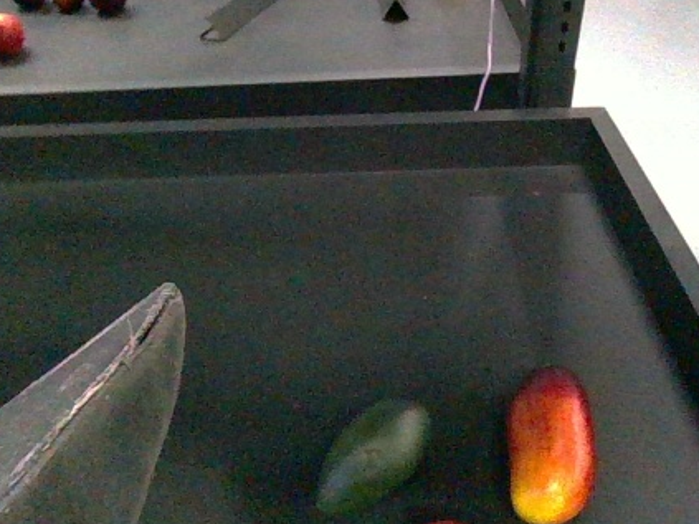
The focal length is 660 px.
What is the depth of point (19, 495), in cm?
6.2
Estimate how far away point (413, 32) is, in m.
1.199
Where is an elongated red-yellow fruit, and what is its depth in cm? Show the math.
Position in the image: (549, 420)
Opposite edges: (510, 449), (594, 444)
Apparent span = sqrt((594 - 510)^2 + (449 - 444)^2) = 84 px
Actual span ≈ 6.0 cm
Distance = focal length * actual span / apparent span = 660 * 6.0 / 84 = 47.1 cm
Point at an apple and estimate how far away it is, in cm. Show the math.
Position in the image: (0, 32)
Opposite edges: (0, 14), (0, 55)
Apparent span = 55 - 14 = 41 px
Actual span ≈ 7.2 cm
Distance = focal length * actual span / apparent span = 660 * 7.2 / 41 = 115.9 cm
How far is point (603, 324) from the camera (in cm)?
62.1
